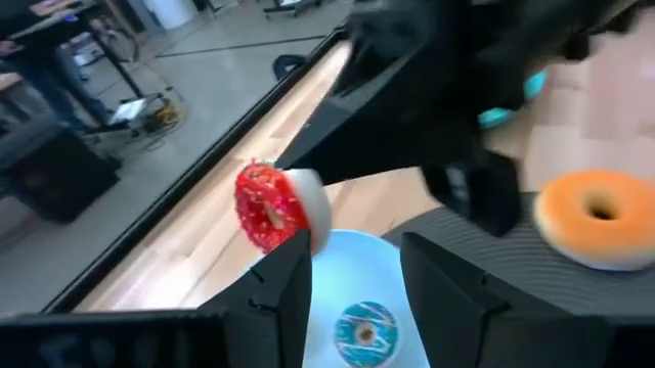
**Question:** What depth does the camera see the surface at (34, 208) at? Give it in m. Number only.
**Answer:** 2.010

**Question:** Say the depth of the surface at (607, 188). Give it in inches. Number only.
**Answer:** 9.6

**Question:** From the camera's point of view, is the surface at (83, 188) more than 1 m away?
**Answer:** yes

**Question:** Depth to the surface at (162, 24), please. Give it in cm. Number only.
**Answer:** 467.5

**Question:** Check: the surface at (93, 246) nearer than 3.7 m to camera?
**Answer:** yes

